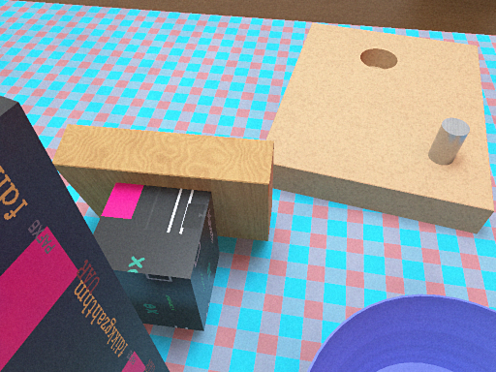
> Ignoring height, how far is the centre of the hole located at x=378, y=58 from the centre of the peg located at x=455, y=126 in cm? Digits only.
12.4
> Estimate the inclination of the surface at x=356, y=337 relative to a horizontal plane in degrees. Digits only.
60
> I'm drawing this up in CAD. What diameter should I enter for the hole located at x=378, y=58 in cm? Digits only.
3.3
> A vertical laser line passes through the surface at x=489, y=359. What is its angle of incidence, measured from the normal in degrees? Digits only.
57
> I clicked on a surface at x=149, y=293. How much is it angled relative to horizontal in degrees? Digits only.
90
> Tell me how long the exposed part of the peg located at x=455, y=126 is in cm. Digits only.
2.8
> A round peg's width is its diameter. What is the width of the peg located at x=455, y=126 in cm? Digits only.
1.8
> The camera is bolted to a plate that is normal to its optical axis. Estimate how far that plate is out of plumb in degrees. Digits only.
50
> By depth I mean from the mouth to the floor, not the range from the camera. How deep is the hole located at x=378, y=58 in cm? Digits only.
1.9
